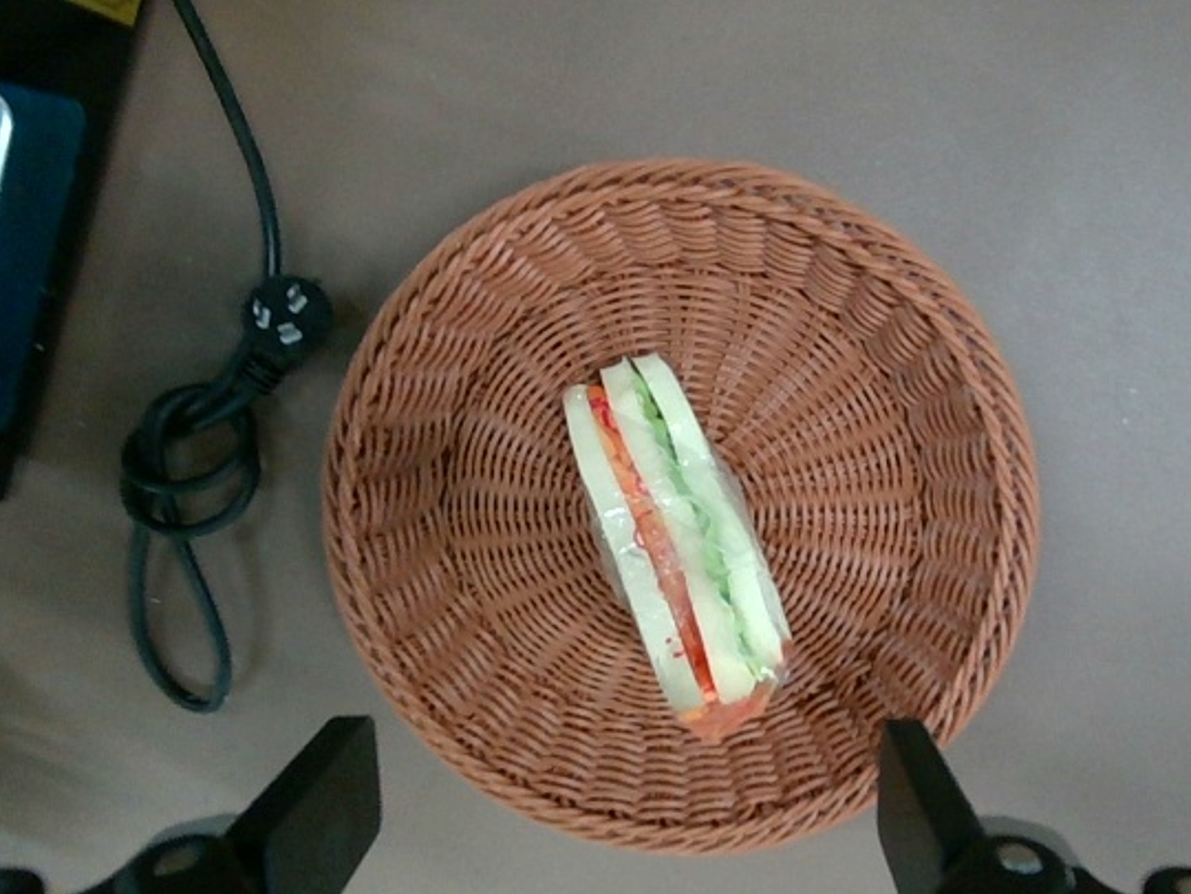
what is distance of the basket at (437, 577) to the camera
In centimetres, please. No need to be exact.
40 cm

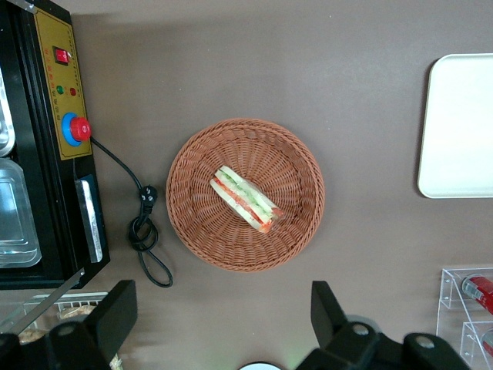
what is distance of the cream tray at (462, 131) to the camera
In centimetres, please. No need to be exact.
56 cm

